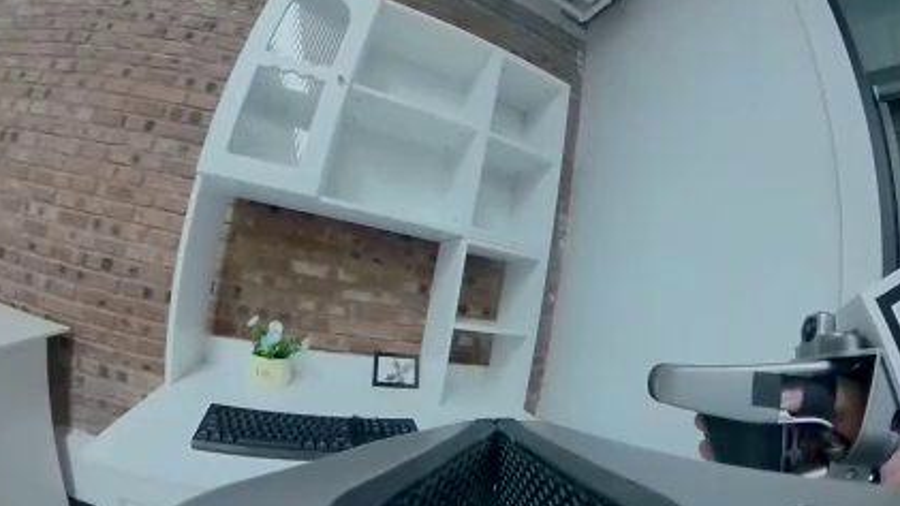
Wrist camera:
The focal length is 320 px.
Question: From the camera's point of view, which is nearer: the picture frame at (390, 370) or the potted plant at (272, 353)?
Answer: the potted plant

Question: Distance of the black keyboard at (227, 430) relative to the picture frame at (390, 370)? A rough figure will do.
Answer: ~58 centimeters

